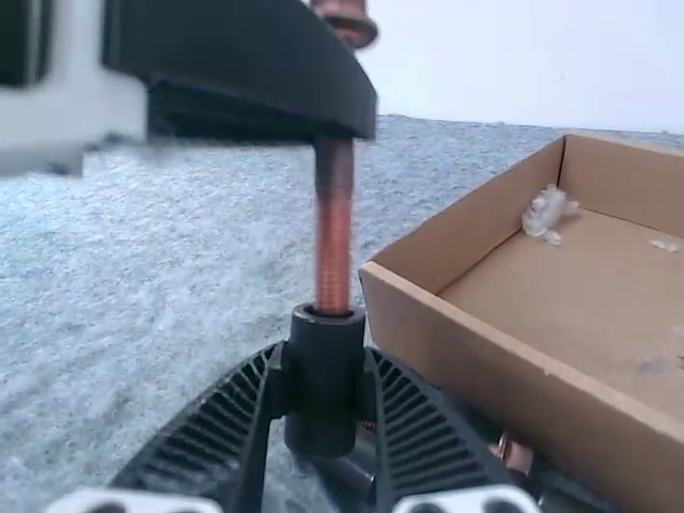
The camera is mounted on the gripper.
Distance of the spot at [616, 355] from camera < 10 cm? -> No.
How far away does the cardboard box at [481, 353] sit from the point where this was shot? [centimeters] -> 14.5 cm.
What's the z-distance of the spot at [323, 291] from the camera? [centimeters] -> 11.3 cm.
Guess how far the spot at [557, 130] is from the lens. [centimeters] -> 41.3 cm.
Quick one: depth of the spot at [362, 449]? [centimeters] -> 14.3 cm.
Tell me if the spot at [625, 408] is beyond 20 cm from the camera. -> No.
How far does the spot at [640, 238] lie from the point of view of this shot? [centimeters] -> 23.7 cm.
In this picture, how far from the camera is the spot at [542, 498]? [centimeters] -> 12.4 cm.
